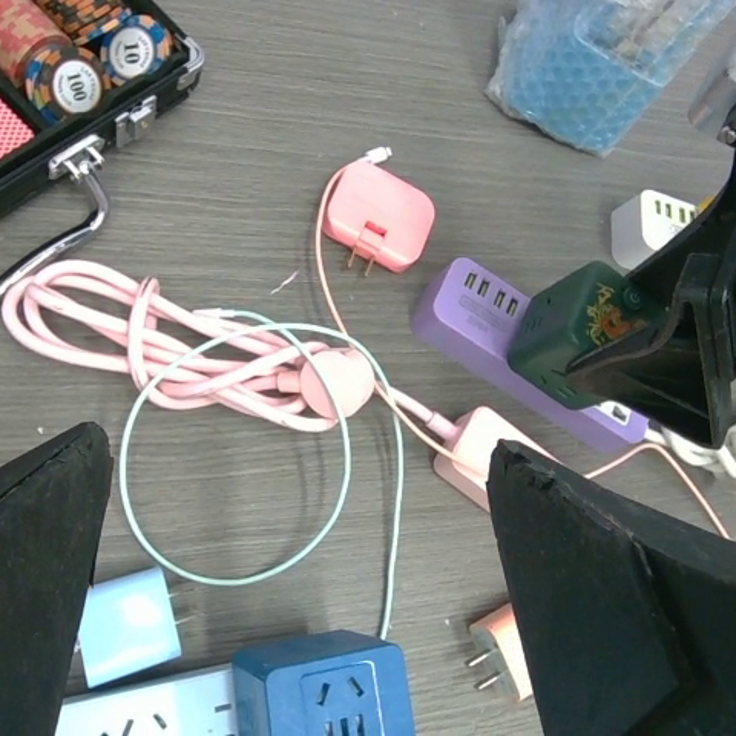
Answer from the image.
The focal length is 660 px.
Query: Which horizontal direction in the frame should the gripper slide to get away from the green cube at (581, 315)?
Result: Left
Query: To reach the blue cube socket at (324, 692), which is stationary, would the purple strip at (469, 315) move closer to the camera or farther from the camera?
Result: Closer
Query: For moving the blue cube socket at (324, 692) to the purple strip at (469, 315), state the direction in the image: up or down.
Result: Up
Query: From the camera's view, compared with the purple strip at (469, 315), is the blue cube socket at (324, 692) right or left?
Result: Left
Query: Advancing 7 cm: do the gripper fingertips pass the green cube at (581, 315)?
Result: Nope
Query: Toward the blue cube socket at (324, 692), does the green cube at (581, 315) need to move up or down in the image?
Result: Down
